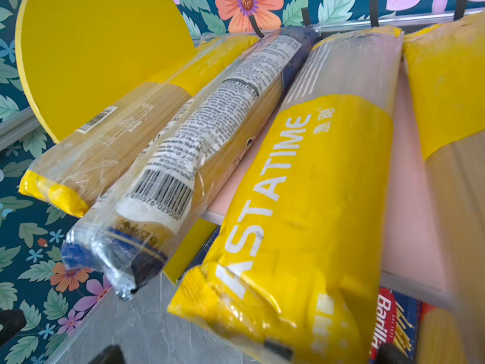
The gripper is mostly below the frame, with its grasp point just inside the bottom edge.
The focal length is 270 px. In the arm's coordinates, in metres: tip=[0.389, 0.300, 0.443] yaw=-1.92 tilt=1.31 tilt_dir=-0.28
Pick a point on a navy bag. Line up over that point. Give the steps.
Navy bag: at (185, 155)
Going straight down, the gripper lands at: (244, 356)
Offset right in the image ≈ -0.031 m
Offset up in the image ≈ 0.104 m
Image right, in the arm's axes = (cos(yaw), sin(yaw)) = (cos(-1.92), sin(-1.92)) = (-0.342, -0.940)
Image up, in the arm's axes = (-sin(yaw), cos(yaw)) = (0.940, -0.342)
Move = offset right * image right + offset up * image up = -0.031 * (-0.342, -0.940) + 0.104 * (0.940, -0.342) = (0.108, -0.006) m
Target = tip + move = (0.389, 0.300) + (0.108, -0.006) = (0.497, 0.294) m
Length of the move = sqrt(0.108^2 + (-0.006)^2) = 0.108 m
Already lined up (within 0.02 m)? 0.108 >= 0.02, so no
